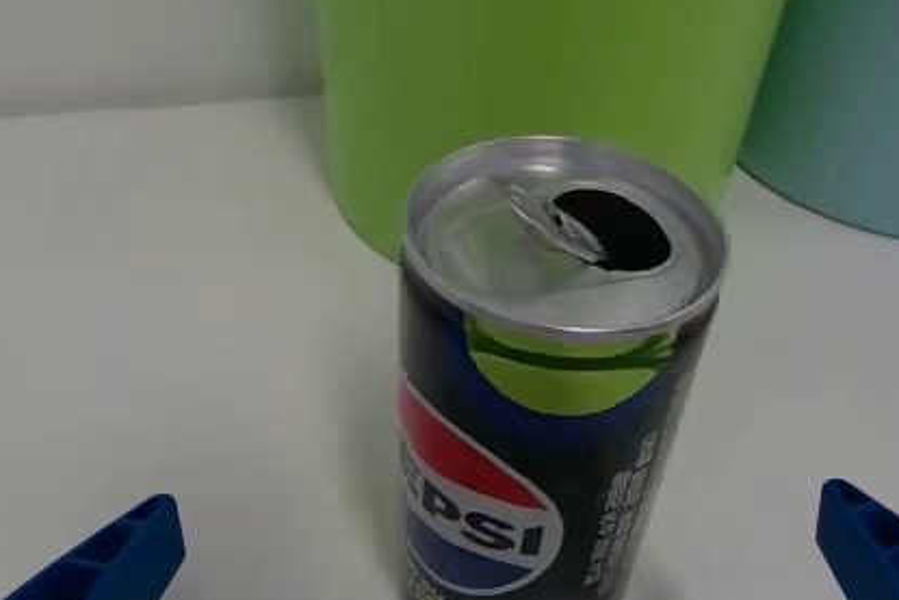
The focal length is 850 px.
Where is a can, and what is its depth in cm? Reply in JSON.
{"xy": [553, 338], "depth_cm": 11.8}
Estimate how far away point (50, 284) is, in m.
0.27
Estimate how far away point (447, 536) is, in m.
0.15
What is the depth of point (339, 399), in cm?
23.9
